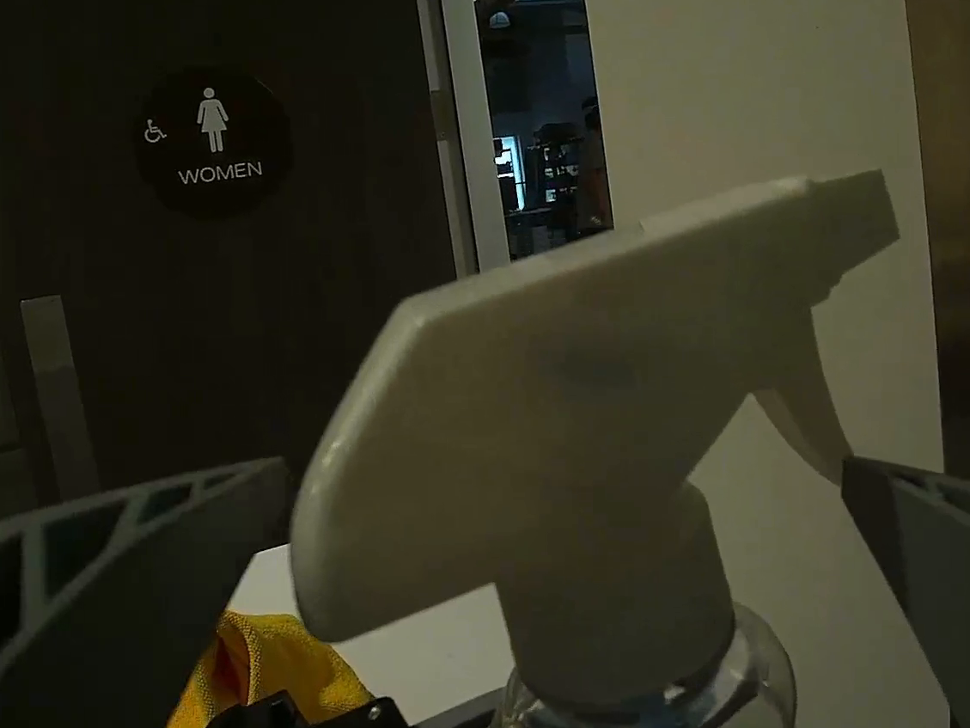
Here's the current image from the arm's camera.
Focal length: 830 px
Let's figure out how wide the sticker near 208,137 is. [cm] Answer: 30.5 cm.
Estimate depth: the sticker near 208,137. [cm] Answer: 162.6 cm.
